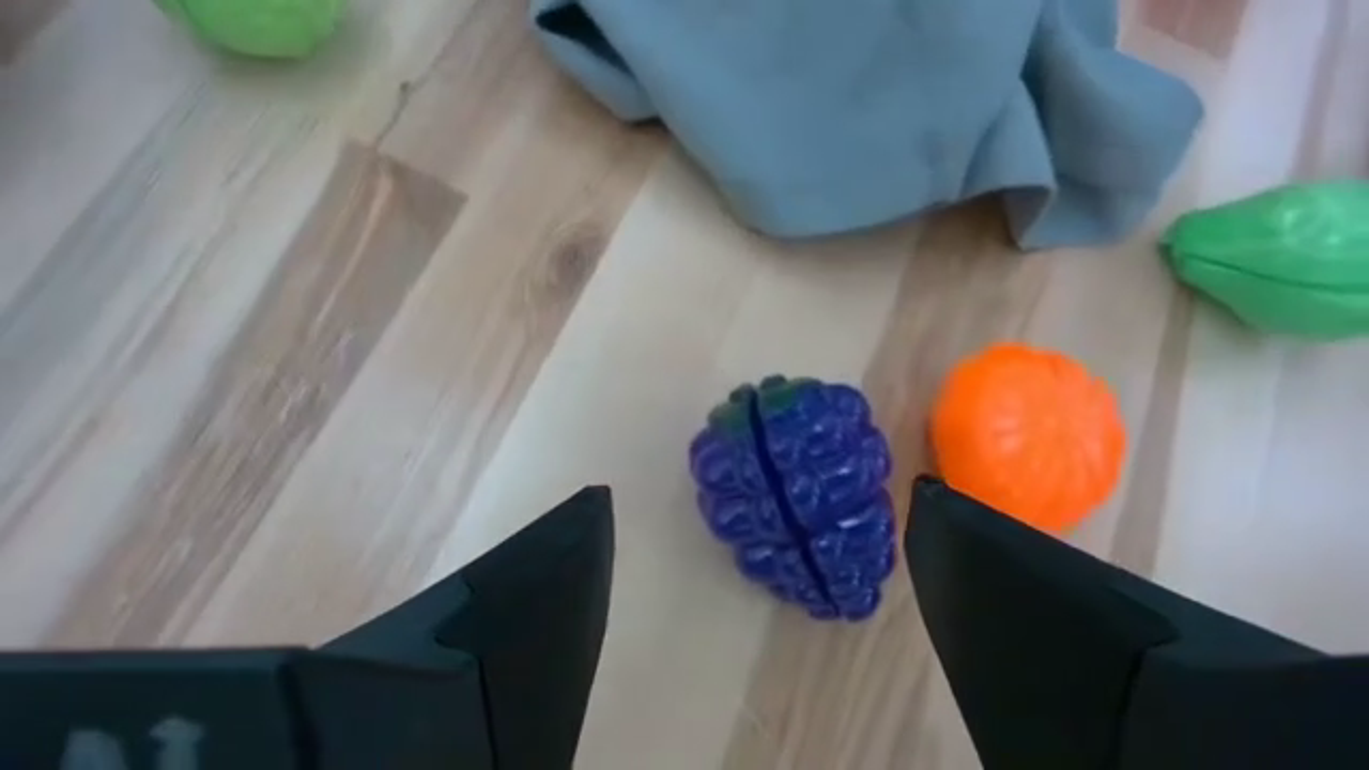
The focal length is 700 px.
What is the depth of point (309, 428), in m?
0.183
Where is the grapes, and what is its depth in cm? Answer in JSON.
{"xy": [796, 497], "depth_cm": 15.6}
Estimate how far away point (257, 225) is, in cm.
19.4
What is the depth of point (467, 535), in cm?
18.2
